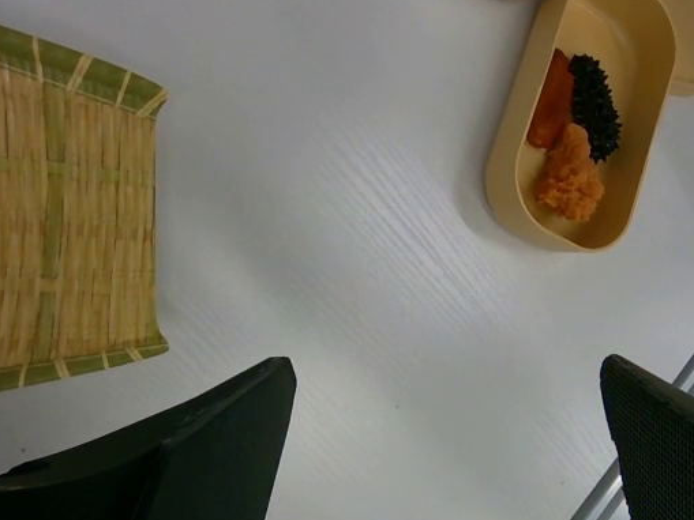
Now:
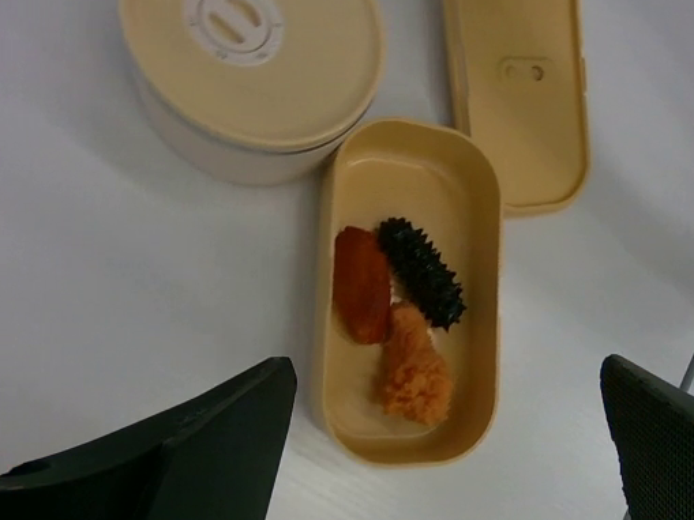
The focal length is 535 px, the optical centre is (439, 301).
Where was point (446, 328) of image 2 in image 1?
[597, 157]
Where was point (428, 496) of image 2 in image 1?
[545, 290]
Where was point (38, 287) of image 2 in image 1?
[325, 4]
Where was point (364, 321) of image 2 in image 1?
[544, 124]
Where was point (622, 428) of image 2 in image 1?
on the gripper
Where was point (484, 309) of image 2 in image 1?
[631, 151]
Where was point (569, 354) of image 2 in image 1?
[667, 225]
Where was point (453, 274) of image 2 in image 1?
[617, 115]
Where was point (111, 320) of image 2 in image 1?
[367, 51]
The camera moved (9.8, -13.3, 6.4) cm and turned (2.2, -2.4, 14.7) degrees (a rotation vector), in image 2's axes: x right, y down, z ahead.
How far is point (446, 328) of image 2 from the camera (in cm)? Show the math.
Same point in image 1: (597, 157)
Lens distortion: small
Corrected for the turn = (597, 157) rotated by (-2.2, 2.4, -14.7) degrees = (580, 139)
Shift in y = 139 − 328 = -189 px
Pixels from centre = 139 − 301 = -162 px
Depth = (focal length × move down − pixels from centre × move ahead) / shift = (535 × (-13.3) − (-162) × 6.4) / (-189) = (-7115.5 − (-1036.8)) / (-189) = -6078.7 / (-189) = 32.2 cm
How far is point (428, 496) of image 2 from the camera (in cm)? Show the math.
Same point in image 1: (545, 290)
Lens distortion: small
Corrected for the turn = (545, 290) rotated by (-2.2, 2.4, -14.7) degrees = (564, 281)
Shift in y = 281 − 496 = -215 px
Pixels from centre = 281 − 301 = -20 px
Depth = (focal length × move down − pixels from centre × move ahead) / shift = (535 × (-13.3) − (-20) × 6.4) / (-215) = (-7115.5 − (-128)) / (-215) = -6987.5 / (-215) = 32.5 cm
